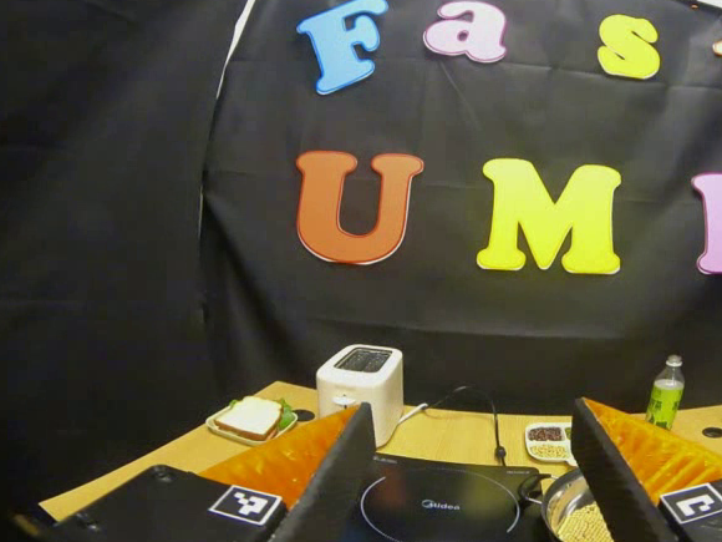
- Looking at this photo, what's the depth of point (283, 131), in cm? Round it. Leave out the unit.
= 97
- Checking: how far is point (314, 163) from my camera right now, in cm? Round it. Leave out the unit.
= 94
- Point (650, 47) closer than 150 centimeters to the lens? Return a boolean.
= true
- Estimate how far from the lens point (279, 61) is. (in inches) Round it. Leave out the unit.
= 38
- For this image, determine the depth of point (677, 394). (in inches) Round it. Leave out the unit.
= 19
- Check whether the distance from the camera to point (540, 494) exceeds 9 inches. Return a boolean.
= true
